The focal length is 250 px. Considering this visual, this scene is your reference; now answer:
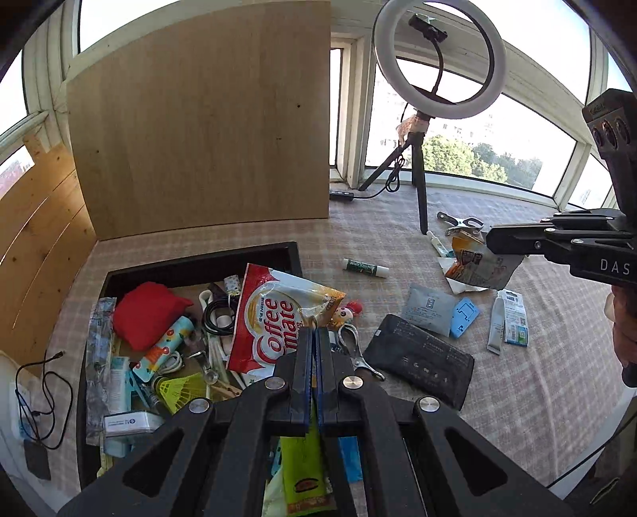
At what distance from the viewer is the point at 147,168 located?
0.343 meters

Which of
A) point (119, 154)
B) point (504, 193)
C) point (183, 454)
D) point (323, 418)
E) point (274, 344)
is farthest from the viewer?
point (504, 193)

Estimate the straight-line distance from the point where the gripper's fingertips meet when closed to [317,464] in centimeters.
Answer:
15.7

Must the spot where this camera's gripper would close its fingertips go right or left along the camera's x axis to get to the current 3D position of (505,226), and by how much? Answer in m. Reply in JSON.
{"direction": "right", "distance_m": 0.125}

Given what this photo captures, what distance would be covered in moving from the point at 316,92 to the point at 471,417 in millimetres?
503

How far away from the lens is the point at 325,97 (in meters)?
0.312

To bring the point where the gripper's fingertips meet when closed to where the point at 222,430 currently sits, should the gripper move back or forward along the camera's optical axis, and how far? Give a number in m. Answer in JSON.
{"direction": "back", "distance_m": 0.070}

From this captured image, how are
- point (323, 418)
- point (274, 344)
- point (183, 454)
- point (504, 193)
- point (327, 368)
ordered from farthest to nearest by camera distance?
point (504, 193) > point (274, 344) > point (327, 368) > point (323, 418) > point (183, 454)

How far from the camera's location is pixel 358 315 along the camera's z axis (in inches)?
12.38

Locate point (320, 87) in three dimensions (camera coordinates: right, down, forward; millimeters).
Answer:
(9, -282, 301)

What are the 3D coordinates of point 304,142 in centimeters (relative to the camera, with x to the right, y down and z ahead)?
(-1.6, -20.5, 35.6)

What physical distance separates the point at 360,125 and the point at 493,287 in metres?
0.388

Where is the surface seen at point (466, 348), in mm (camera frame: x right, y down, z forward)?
(209, 108, 276)

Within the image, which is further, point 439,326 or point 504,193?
point 504,193

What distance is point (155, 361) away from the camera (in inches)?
8.94

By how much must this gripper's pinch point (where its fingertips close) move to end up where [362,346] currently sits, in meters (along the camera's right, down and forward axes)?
(0.058, 0.060, 0.154)

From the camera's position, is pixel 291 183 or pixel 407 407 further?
pixel 291 183

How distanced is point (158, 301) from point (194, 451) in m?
0.286

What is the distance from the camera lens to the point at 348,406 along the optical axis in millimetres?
70

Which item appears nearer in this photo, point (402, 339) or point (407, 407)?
point (407, 407)

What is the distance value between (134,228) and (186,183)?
0.559 ft

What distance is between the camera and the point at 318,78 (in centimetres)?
29.2

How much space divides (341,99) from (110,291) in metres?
0.543

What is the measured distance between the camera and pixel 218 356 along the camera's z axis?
242 mm

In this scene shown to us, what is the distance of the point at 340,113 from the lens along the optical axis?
42.7 cm

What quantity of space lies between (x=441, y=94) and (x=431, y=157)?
0.777 feet

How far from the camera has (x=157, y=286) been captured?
0.301 metres
